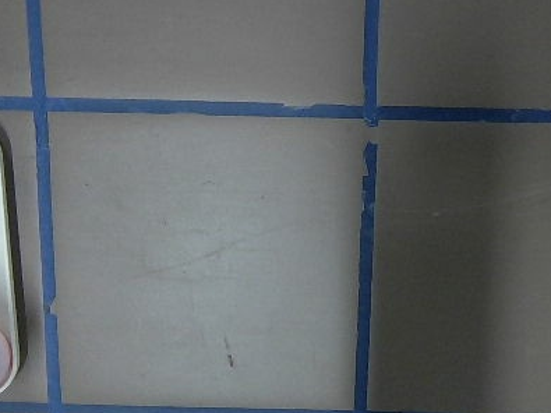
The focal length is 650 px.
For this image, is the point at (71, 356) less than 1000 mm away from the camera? yes
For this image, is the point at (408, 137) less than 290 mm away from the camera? no
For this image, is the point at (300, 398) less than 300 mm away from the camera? no
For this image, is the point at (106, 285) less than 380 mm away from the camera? no
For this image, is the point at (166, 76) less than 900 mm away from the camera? yes
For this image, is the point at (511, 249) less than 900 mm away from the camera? yes
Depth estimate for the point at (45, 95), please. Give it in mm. roughly 484 mm
